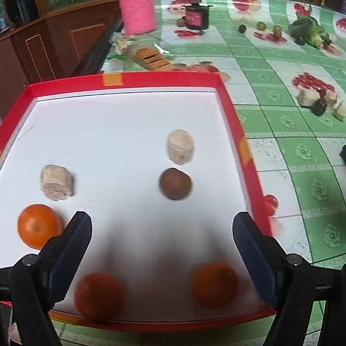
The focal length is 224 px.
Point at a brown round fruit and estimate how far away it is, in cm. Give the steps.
Location: (176, 184)
Edges: (159, 177), (190, 192)
Span in the image = √((190 - 159)² + (192 - 177)²) = 34 px
True span ≈ 2.6 cm
Depth = focal length × true span / span in the image = 224 × 2.6 / 34 = 17.1 cm
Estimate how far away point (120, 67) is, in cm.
35.4
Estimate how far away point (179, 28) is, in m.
0.474
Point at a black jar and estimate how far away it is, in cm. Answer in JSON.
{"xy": [197, 17], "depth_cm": 43.8}
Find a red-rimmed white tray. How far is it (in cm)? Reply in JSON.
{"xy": [231, 113], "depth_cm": 21.9}
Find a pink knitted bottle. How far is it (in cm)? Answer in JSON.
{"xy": [137, 4], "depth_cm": 40.2}
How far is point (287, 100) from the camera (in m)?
0.269
